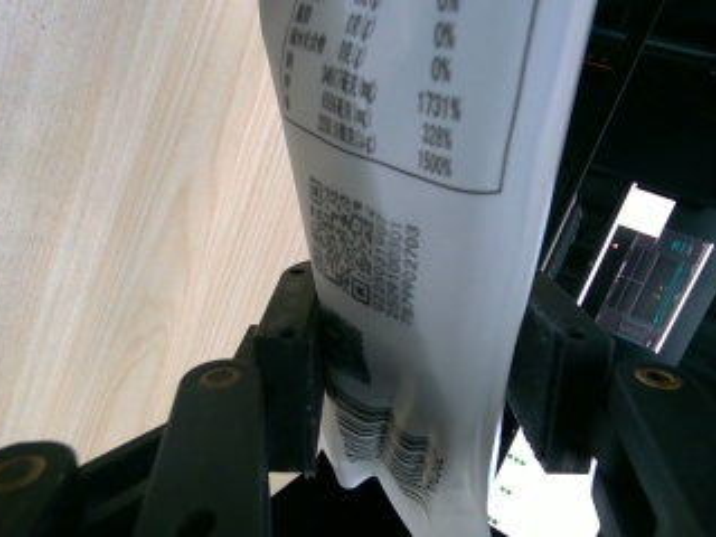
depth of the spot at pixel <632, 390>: 6.6 cm
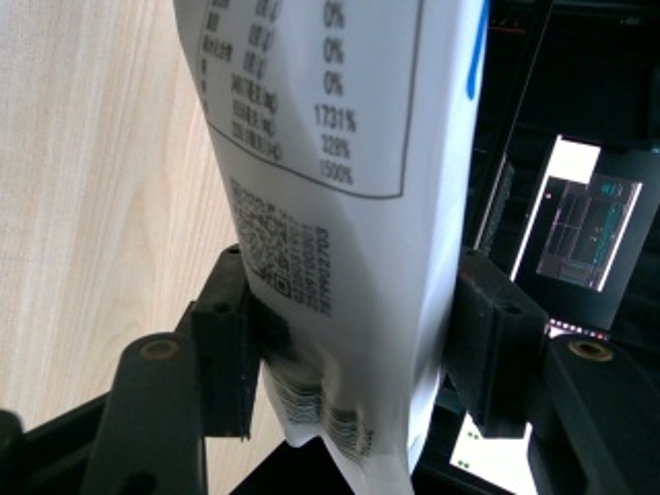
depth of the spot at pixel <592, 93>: 122.0 cm
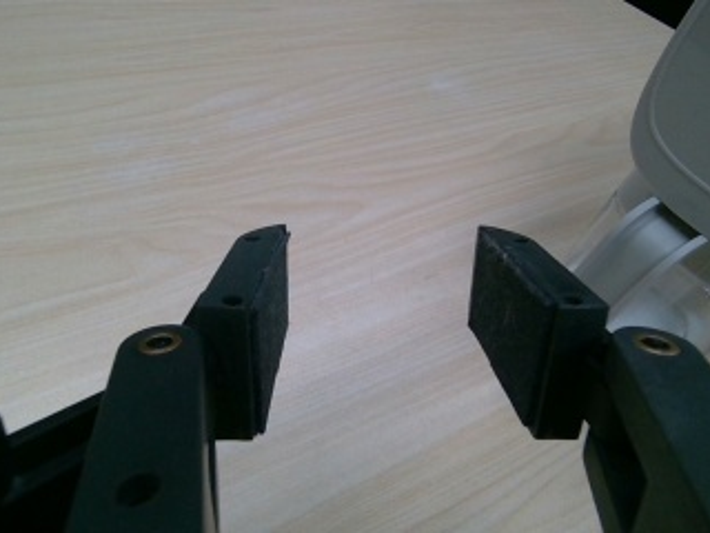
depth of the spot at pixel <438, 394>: 20.7 cm
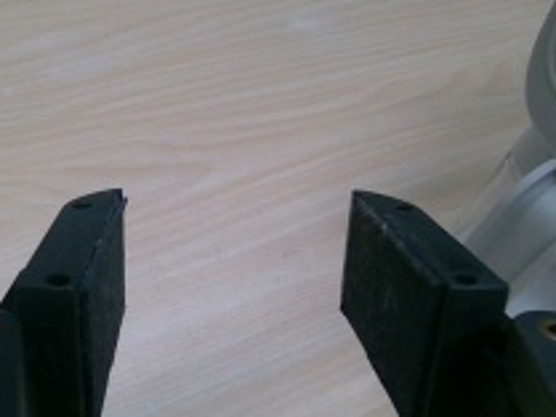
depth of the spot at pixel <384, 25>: 42.1 cm
